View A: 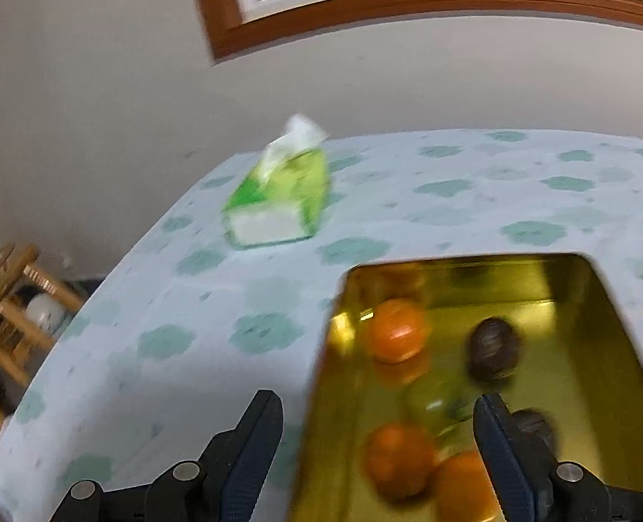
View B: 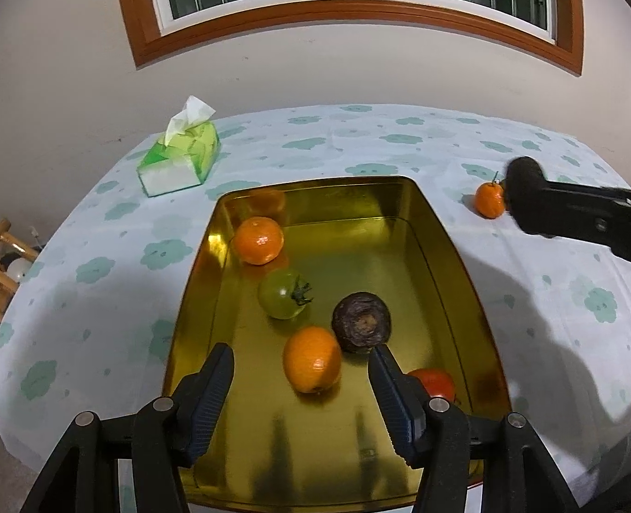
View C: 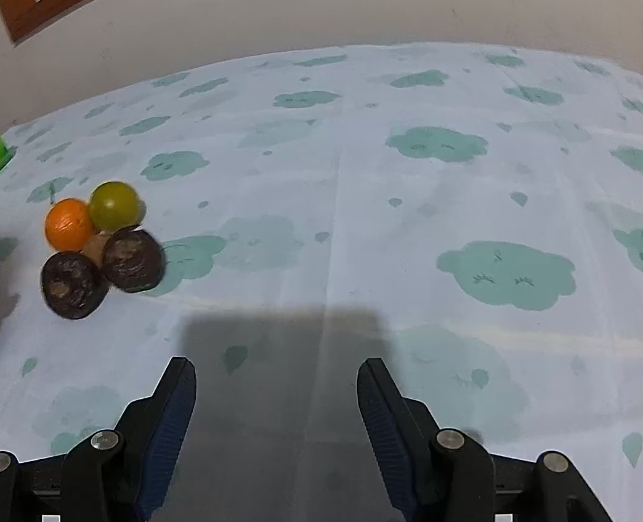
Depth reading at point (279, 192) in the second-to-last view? 244 mm.
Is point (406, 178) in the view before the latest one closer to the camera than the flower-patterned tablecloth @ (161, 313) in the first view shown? Yes.
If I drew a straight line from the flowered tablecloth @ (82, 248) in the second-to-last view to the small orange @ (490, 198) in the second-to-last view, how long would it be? 512 mm.
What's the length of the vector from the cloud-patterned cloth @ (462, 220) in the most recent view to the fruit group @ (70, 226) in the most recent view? 242 mm.
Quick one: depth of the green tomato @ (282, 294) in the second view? 185 mm.
